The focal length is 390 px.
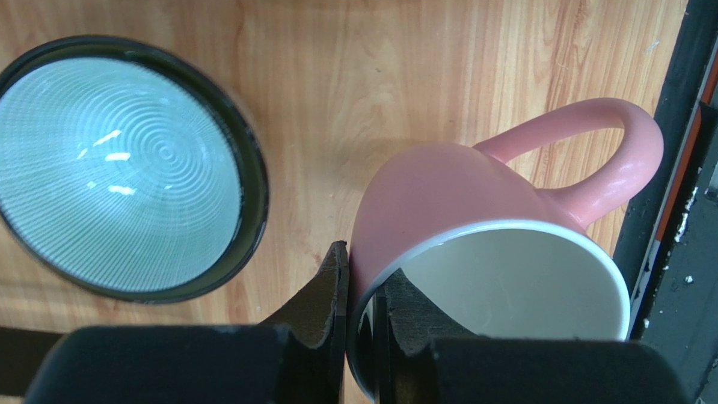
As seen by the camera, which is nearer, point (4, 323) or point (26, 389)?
point (26, 389)

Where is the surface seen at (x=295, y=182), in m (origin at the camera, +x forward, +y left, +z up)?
(0.249, 0.040, 0.012)

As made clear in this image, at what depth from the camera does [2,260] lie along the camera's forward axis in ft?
0.878

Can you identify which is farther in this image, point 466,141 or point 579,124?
point 466,141

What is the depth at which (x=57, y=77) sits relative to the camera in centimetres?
16.2

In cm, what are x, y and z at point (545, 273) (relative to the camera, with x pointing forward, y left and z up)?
(13.4, -6.5, -2.5)

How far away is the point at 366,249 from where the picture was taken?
0.111 m

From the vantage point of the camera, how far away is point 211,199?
8.51 inches

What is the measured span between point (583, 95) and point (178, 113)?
23.0cm

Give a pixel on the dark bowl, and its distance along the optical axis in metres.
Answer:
[111, 164], 0.202 metres

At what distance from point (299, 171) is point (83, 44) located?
12.4 centimetres

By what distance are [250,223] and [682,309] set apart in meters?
0.317

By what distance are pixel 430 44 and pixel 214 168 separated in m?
0.139

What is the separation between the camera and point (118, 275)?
19.7 centimetres

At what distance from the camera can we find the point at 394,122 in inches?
9.29

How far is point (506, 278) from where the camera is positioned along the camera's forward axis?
14.5 centimetres

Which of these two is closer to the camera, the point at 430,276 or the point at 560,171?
the point at 430,276

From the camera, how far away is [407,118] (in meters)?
0.235
